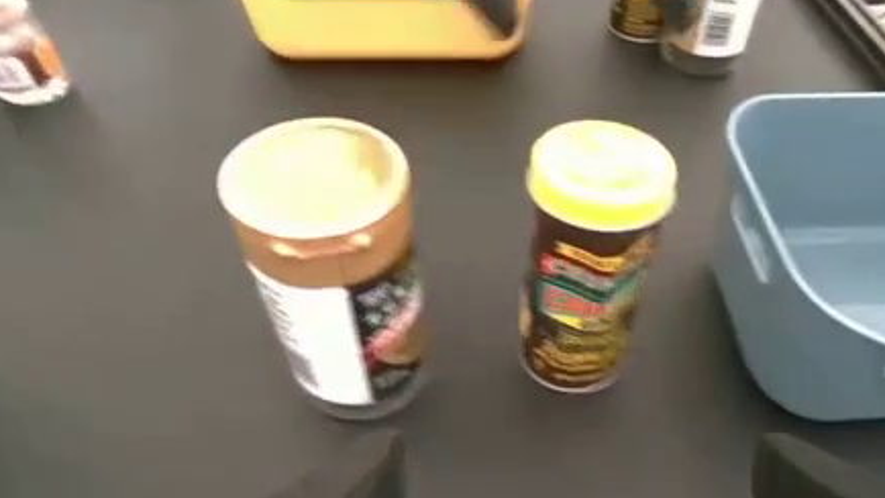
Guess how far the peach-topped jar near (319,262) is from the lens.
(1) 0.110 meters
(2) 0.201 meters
2

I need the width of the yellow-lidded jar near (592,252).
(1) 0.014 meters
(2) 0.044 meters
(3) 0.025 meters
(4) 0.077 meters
2

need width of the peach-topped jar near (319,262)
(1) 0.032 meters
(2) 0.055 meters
2

